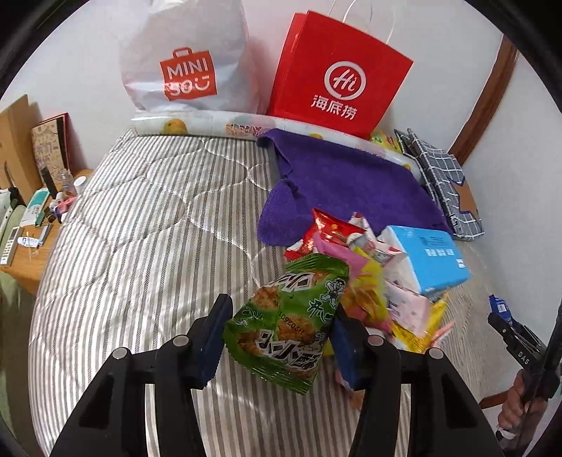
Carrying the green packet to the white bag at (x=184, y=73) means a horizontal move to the left in the frame.
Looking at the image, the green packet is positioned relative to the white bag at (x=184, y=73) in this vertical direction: down.
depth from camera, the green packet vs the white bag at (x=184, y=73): closer
